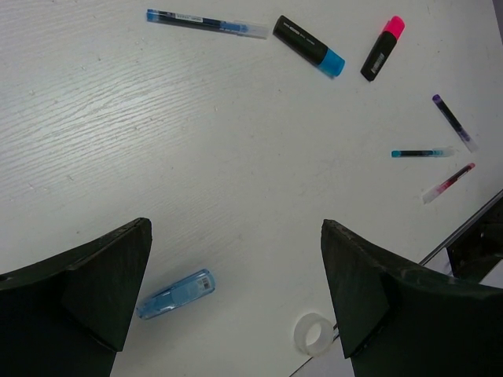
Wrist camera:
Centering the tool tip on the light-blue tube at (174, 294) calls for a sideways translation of 7.0 centimeters left.
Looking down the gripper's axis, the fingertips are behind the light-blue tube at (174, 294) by 4.0 centimeters.
